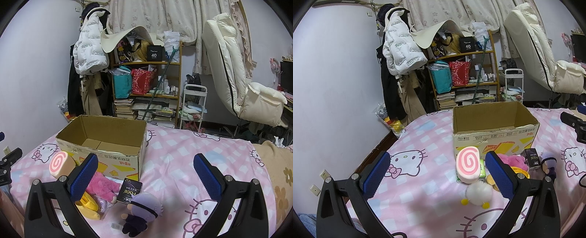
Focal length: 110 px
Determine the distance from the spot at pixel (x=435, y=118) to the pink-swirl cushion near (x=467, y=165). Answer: That's roughly 40.8 centimetres.
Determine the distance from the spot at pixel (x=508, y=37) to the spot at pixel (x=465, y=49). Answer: That's roughly 56.2 centimetres.
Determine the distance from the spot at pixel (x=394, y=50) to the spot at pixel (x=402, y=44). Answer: That's roughly 7.9 centimetres.
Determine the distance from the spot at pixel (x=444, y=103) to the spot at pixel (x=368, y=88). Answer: That's roughly 86.4 centimetres.
